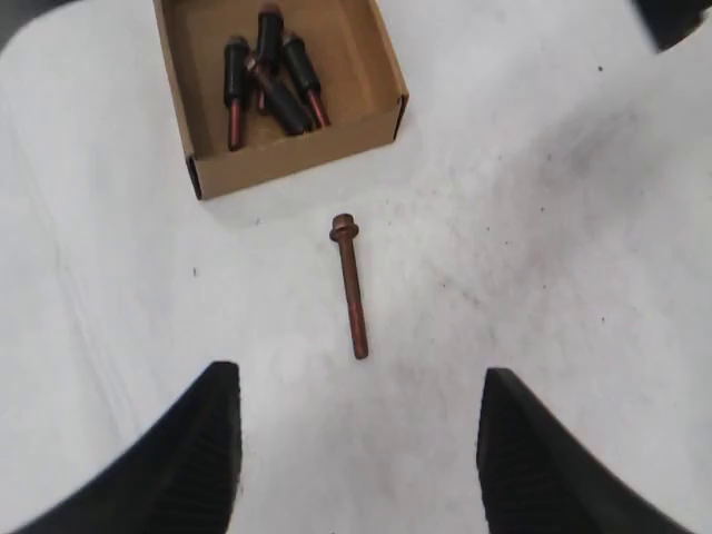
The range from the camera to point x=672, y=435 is 30.1 centimeters.
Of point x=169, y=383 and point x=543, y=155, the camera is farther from point x=543, y=155.
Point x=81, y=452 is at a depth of 27.5 centimeters.
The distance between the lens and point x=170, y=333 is 28.8 centimeters.
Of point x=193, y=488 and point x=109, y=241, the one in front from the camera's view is point x=193, y=488.
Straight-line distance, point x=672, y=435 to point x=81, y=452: 30.8 centimeters.
